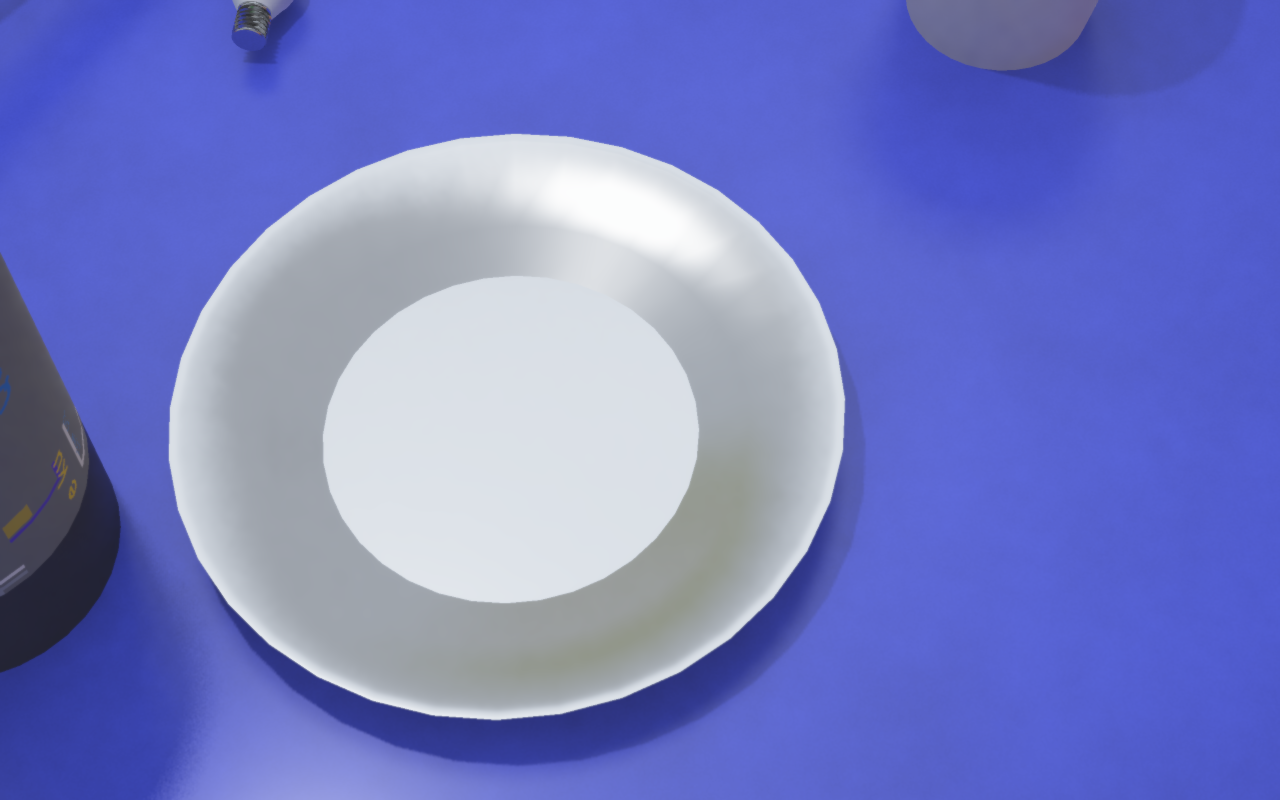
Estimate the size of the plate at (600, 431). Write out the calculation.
Actual size ≈ 19.8 cm
Edges: (170, 409), (842, 444)
Size in the image = √((842 - 170)² + (444 - 409)²) = 673 px
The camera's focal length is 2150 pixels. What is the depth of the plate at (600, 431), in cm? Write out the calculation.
Distance = focal length · actual size / size in the image = 2150 · 19.8 / 673 = 63.3 cm
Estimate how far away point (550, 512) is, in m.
0.637
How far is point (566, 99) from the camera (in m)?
0.720
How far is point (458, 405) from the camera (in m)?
0.656
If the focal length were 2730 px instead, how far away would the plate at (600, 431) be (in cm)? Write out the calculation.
Distance = focal length · actual size / size in the image = 2730 · 19.8 / 673 = 80.3 cm
